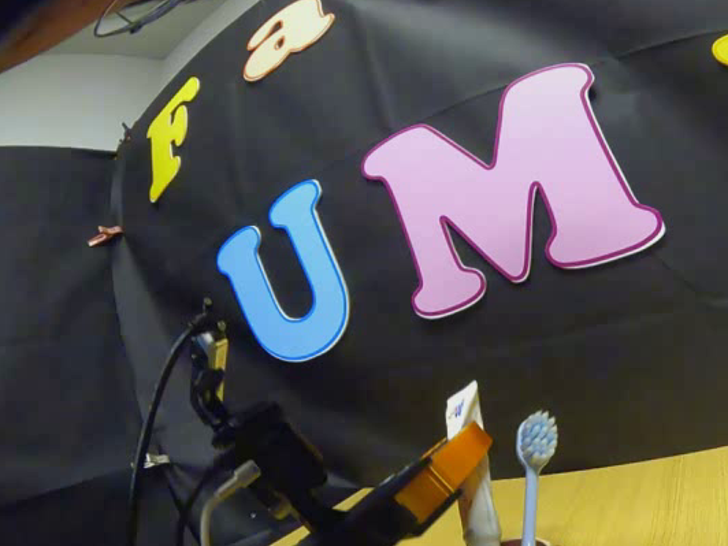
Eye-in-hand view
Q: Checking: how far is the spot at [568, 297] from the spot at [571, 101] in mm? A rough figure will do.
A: 283 mm
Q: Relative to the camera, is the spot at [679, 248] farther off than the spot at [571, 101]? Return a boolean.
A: False
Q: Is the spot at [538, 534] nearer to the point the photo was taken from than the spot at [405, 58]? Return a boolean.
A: True
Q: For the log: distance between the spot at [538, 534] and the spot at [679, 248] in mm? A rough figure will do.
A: 422 mm
